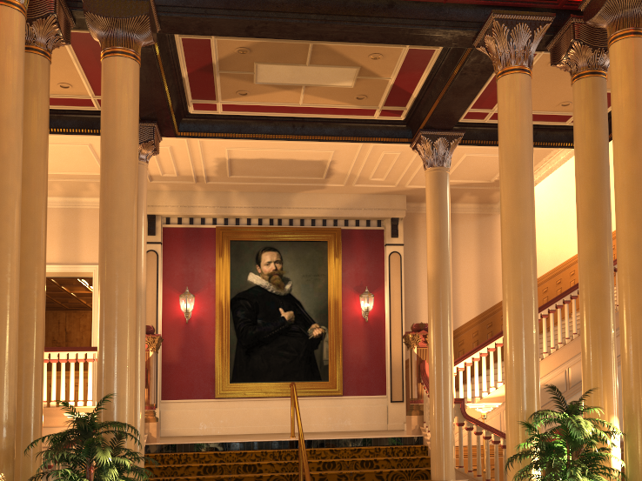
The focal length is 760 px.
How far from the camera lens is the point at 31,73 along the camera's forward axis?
7.46 m

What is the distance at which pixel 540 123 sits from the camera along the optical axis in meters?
11.6

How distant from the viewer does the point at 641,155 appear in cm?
697

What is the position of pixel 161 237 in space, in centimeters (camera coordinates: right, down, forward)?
(-316, -4, 1540)

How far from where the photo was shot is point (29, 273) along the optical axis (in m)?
7.05

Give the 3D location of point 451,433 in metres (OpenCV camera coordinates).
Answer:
(1.87, 2.68, 10.24)

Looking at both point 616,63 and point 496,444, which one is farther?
point 496,444

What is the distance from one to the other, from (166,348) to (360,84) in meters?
7.13

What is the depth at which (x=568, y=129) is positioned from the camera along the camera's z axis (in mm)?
11758

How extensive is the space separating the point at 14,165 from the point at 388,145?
743 cm

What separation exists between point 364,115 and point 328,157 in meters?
2.23

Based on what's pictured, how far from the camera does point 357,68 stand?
32.2 feet

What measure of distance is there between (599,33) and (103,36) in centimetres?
491

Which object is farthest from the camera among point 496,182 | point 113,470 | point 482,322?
point 482,322

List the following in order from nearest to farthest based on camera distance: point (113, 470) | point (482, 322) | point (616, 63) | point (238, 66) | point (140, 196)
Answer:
point (113, 470)
point (616, 63)
point (238, 66)
point (140, 196)
point (482, 322)

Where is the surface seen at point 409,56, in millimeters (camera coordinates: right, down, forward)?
(1051, -2201, 9545)

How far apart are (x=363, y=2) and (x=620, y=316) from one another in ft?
13.5

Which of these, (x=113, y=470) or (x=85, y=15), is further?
(x=85, y=15)

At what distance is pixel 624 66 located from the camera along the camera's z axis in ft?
23.6

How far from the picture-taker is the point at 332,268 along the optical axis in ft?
51.1

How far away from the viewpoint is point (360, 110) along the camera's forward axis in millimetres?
11135

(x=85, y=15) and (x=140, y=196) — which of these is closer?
(x=85, y=15)

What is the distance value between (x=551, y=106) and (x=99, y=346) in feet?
23.8
